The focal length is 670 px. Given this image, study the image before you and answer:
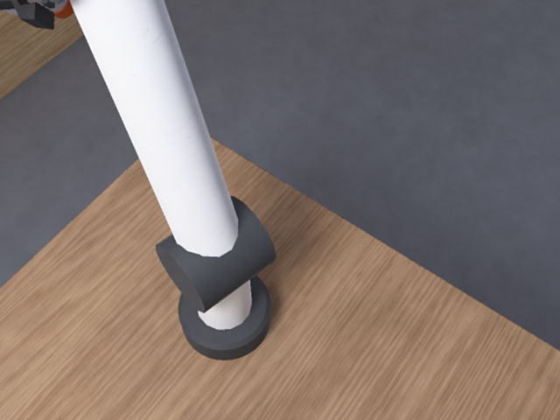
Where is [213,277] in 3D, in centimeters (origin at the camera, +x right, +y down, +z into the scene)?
(-5.0, 5.1, 50.8)

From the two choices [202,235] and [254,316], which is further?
[254,316]

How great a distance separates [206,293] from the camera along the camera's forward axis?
0.508 meters

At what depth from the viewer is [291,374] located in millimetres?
626

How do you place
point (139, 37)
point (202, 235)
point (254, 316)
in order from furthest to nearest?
point (254, 316), point (202, 235), point (139, 37)

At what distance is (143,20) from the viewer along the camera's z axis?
37.9 centimetres

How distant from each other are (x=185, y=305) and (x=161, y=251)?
114 millimetres

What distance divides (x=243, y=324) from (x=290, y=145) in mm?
997

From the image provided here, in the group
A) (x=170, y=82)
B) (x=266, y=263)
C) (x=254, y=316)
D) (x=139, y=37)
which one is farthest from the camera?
(x=254, y=316)

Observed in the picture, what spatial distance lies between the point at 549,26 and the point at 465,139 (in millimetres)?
481

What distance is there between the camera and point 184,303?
2.054 feet

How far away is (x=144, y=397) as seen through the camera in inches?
24.19

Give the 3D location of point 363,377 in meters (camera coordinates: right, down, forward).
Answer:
(0.078, 0.156, 0.624)

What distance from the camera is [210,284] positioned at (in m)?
0.508

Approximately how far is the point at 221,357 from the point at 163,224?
0.165 meters

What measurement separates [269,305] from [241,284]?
0.094 meters

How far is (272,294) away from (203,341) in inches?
3.69

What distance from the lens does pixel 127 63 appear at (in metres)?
0.391

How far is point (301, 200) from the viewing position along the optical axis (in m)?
0.728

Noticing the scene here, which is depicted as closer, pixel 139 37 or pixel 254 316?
pixel 139 37

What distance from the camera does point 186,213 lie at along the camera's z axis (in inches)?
18.70

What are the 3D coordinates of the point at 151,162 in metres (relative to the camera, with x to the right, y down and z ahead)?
(-0.084, -0.031, 0.446)

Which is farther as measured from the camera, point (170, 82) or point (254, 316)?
point (254, 316)
